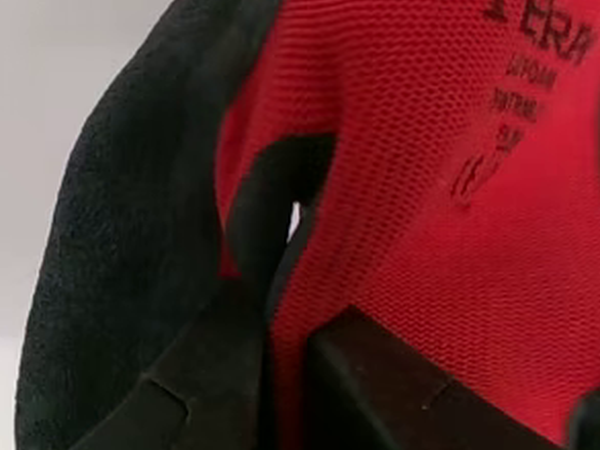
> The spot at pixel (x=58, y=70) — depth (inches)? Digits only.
8.9
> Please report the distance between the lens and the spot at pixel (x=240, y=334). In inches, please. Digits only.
3.3
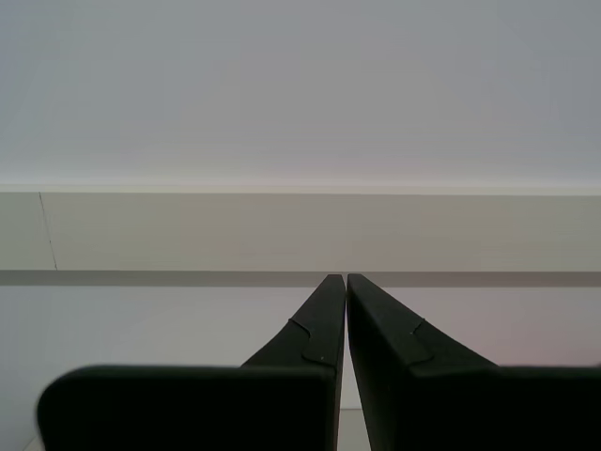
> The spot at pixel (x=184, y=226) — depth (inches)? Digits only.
18.0
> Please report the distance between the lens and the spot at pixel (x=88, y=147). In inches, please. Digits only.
17.2
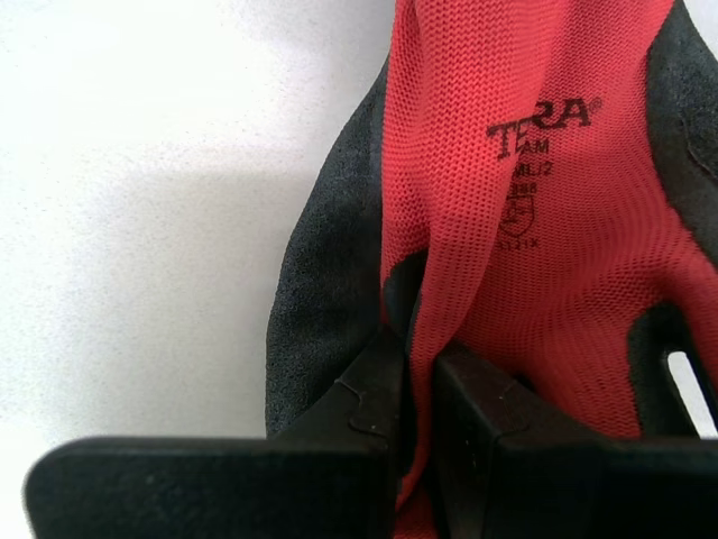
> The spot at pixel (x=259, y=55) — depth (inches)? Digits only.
4.6
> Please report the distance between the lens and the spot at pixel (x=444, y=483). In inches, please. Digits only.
3.2
